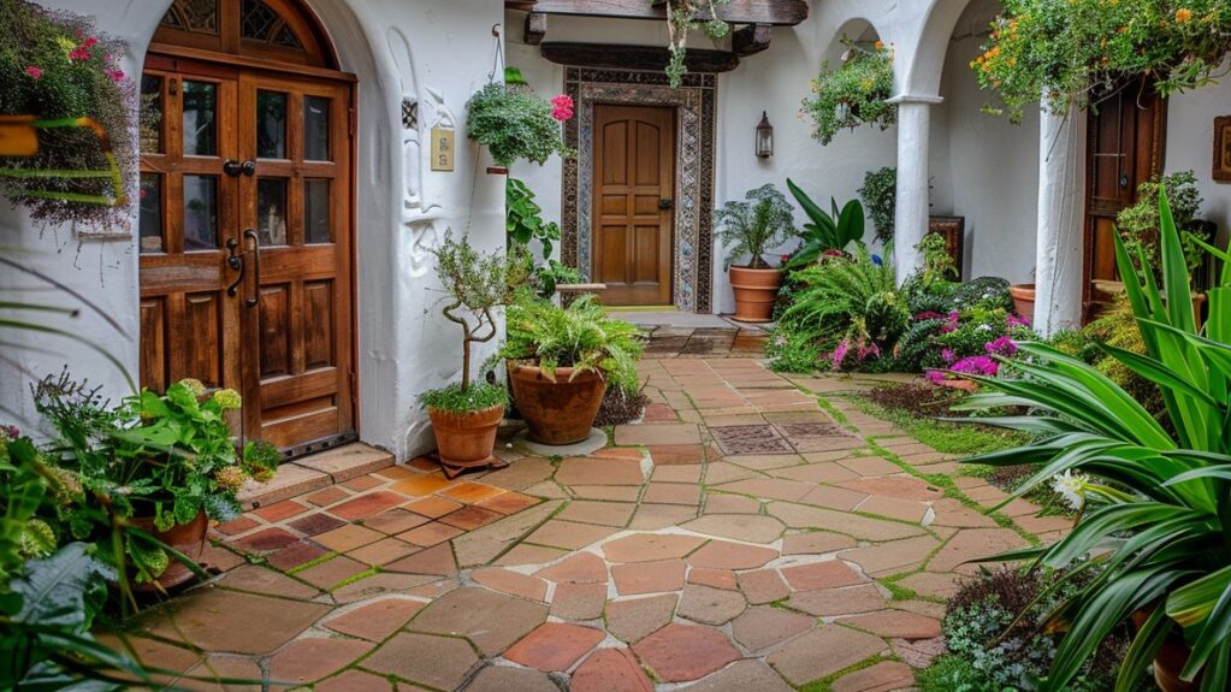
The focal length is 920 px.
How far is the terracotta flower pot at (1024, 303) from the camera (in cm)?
671.5
